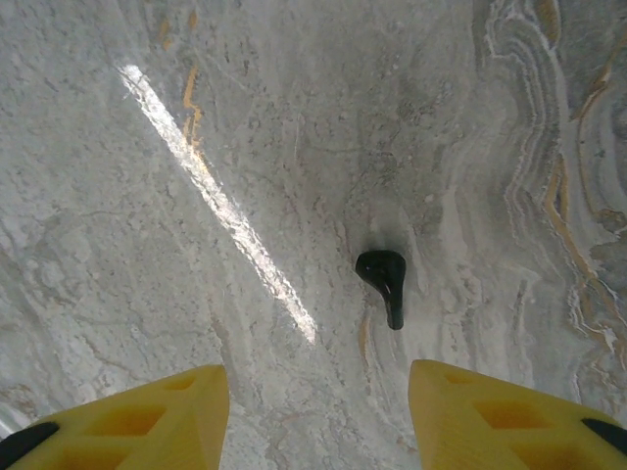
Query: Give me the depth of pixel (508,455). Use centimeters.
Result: 5.4
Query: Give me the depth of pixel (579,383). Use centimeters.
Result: 14.4
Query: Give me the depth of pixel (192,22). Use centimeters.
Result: 11.0
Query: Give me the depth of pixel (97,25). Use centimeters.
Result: 11.3
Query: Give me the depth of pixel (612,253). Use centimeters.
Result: 12.3
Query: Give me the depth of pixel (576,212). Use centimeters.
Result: 11.9
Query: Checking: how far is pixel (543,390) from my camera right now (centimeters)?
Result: 14.7
